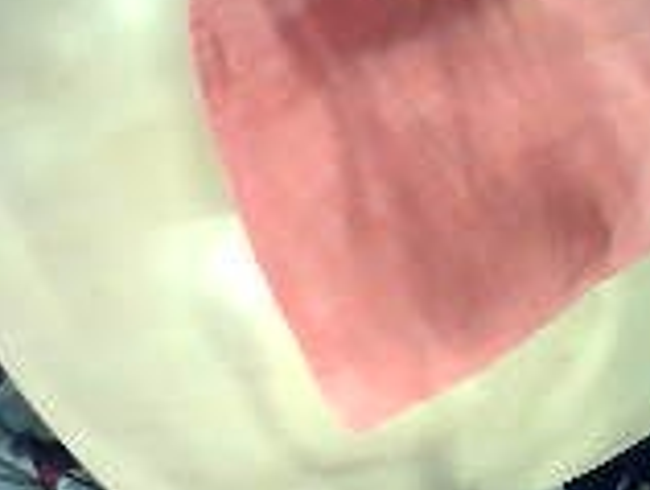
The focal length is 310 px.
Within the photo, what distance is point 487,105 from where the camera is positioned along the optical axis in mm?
111

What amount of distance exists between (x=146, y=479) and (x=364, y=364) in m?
0.228

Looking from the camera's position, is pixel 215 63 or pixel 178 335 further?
pixel 178 335

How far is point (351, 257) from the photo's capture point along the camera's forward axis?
4.69 inches

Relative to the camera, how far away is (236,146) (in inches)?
4.31

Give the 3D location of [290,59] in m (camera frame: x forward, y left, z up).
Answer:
(0.103, 0.010, 0.066)

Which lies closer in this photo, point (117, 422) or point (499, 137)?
point (499, 137)

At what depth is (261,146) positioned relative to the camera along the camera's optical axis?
11.0 centimetres

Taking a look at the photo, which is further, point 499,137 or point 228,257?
point 228,257

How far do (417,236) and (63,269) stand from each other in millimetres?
176

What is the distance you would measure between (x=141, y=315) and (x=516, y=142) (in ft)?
0.624

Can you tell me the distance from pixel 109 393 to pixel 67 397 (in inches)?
1.74

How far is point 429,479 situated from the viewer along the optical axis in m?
0.189

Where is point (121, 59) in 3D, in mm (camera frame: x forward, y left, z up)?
(110, 83, 88)

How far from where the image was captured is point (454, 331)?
12.1cm

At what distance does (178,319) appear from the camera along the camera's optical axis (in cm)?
14.3

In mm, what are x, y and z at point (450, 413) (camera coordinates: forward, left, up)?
(169, -83, -100)

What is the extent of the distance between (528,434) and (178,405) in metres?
0.253

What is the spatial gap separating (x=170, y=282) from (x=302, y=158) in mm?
86

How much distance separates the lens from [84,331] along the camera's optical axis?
0.462ft

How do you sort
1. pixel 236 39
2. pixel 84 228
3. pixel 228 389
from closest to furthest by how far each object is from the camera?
1. pixel 236 39
2. pixel 84 228
3. pixel 228 389

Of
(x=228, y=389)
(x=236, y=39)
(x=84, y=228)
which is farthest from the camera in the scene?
(x=228, y=389)

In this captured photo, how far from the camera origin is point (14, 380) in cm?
14.8
